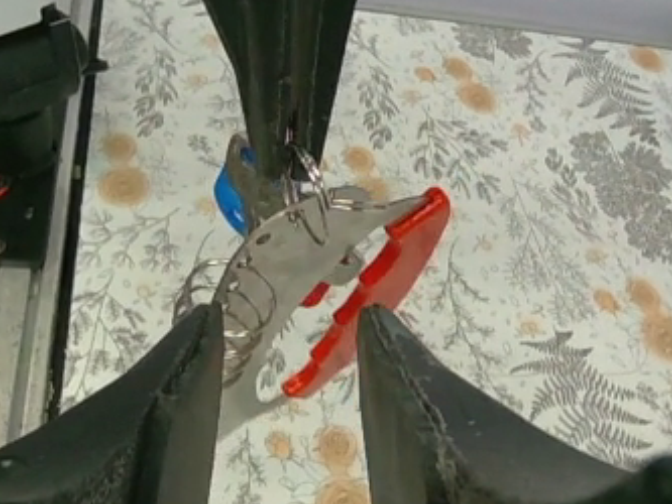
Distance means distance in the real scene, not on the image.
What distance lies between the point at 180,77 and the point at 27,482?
0.66 m

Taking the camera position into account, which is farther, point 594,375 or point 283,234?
point 594,375

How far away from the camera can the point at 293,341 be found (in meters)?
0.54

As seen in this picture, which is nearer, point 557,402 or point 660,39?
point 557,402

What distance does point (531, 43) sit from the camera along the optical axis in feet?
2.75

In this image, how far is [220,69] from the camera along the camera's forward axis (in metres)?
0.71

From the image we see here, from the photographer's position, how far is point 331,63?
164 millimetres

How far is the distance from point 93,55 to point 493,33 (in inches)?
16.19

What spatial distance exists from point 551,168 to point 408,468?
2.241 feet

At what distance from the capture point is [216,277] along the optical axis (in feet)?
1.91

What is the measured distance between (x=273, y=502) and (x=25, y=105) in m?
0.30

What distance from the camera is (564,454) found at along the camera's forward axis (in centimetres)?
8.1

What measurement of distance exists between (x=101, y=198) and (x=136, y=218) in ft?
0.10

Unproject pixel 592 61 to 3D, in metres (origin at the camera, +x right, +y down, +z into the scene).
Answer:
(0.272, -0.203, 0.845)

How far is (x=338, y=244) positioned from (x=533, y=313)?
479 mm

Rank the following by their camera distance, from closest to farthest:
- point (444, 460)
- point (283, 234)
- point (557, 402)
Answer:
point (444, 460) < point (283, 234) < point (557, 402)

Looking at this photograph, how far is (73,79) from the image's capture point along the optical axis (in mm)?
515

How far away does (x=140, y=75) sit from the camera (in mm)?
678

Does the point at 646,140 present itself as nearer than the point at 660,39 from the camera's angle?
Yes

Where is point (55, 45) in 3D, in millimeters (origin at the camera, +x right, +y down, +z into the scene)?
(-180, -133, 492)

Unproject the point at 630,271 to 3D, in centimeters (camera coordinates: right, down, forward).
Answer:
(25.0, 1.6, 68.5)

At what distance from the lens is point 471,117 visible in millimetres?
748

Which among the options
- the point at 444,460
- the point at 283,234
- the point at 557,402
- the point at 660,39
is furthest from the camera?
the point at 660,39
